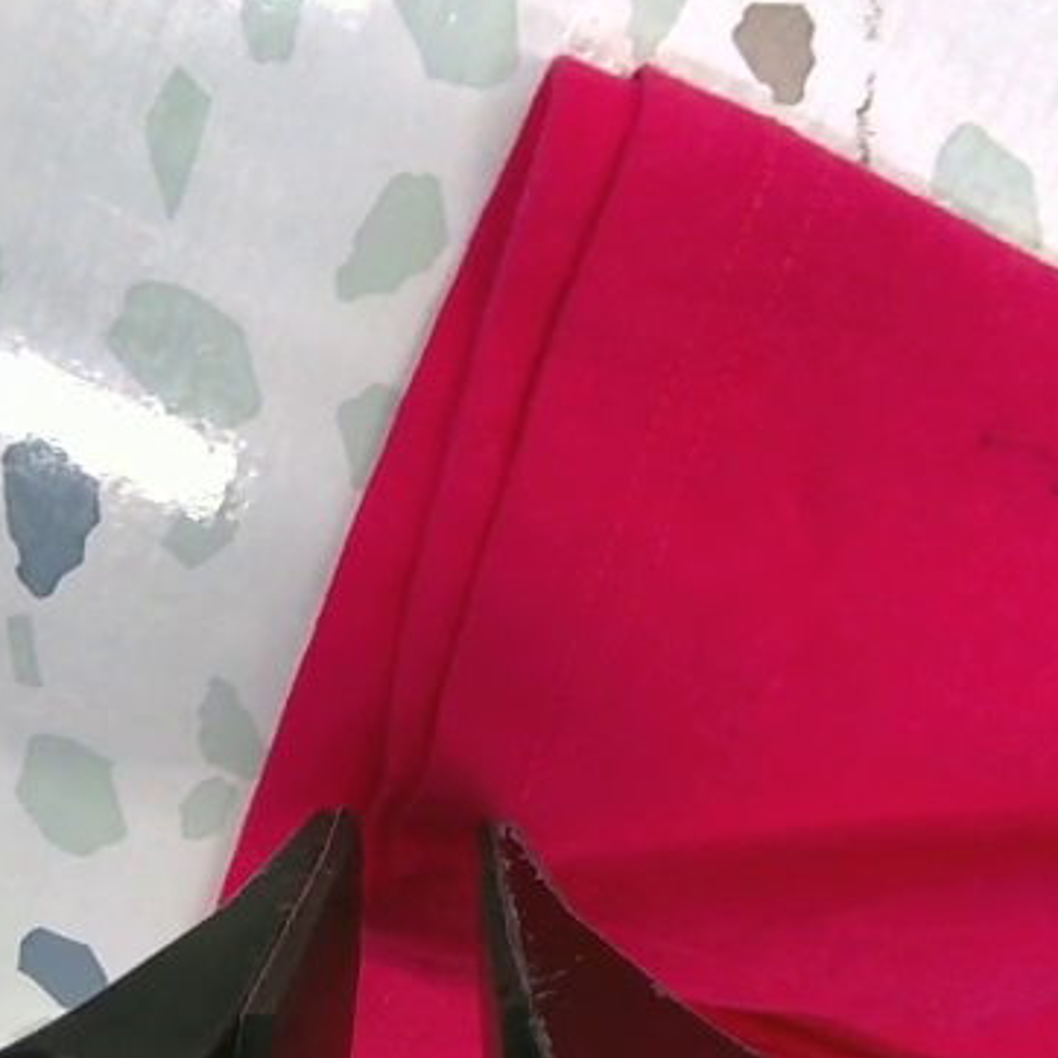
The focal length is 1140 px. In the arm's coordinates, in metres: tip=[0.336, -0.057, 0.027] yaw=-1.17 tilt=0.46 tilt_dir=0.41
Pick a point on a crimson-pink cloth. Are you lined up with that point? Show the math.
Crimson-pink cloth: pixel (904, 623)
Spot straight below the gripper: (417, 796)
Error right in the picture ≈ 0.063 m
Error up in the picture ≈ 0.026 m
Picture right, in the arm's axes = (cos(yaw), sin(yaw)) = (cos(-1.17), sin(-1.17)) = (0.390, -0.921)
Picture up, in the arm's axes = (-sin(yaw), cos(yaw)) = (0.921, 0.390)
Move = error right · picture right + error up · picture up = 0.063 · (0.390, -0.921) + 0.026 · (0.921, 0.390) = (0.049, -0.048) m
Target = tip + move = (0.336, -0.057) + (0.049, -0.048) = (0.385, -0.105) m
Distance to move = √(0.049² + (-0.048)²) = 0.069 m
Lined up (within 0.02 m)? 0.069 ≥ 0.02, so no
